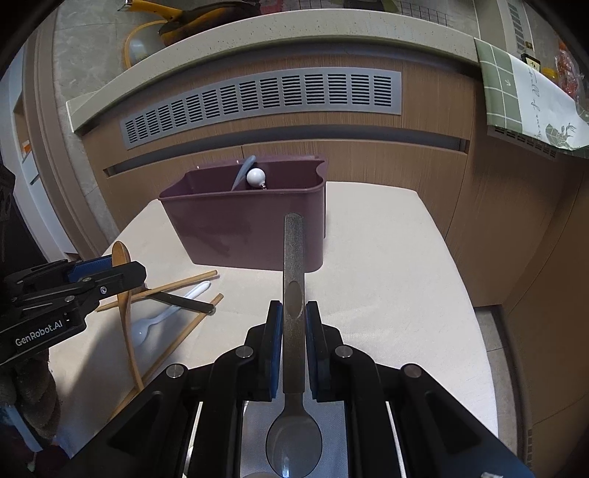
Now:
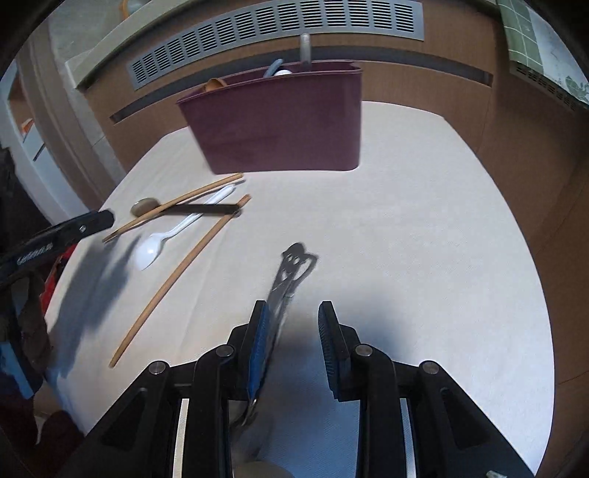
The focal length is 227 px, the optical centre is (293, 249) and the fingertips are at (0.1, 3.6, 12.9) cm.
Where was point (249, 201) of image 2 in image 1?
[221, 300]
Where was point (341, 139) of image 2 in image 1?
[304, 246]
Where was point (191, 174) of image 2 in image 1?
[173, 259]
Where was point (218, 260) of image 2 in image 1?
[196, 354]
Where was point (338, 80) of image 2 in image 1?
[301, 197]
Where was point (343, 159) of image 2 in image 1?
[306, 262]
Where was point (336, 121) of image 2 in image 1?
[300, 234]
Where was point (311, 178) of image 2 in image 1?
[277, 279]
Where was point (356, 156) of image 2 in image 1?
[319, 258]
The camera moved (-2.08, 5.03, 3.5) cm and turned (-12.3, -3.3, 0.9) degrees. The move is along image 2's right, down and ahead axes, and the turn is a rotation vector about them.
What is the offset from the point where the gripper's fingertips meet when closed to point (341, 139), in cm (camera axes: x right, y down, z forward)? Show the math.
In image 1: (304, 246)
Lens distortion: too large to triangulate
Depth ~ 18.9 cm
Right of the camera ~ 4.4 cm
Down from the camera ~ -10.2 cm
From the fingertips = (right, down, depth) - fingertips = (4.4, -10.2, 18.9) - (0.1, 3.6, 12.9) = (4.3, -13.8, 6.0) cm
Between the fingers? no
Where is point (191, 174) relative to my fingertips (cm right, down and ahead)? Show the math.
In image 1: (173, 259)
Lens distortion: too large to triangulate
Depth ~ 26.9 cm
Right of the camera ~ -13.5 cm
Down from the camera ~ -10.0 cm
From the fingertips = (right, down, depth) - fingertips = (-13.5, -10.0, 26.9) - (0.1, 3.6, 12.9) = (-13.6, -13.6, 14.0) cm
Between the fingers? no
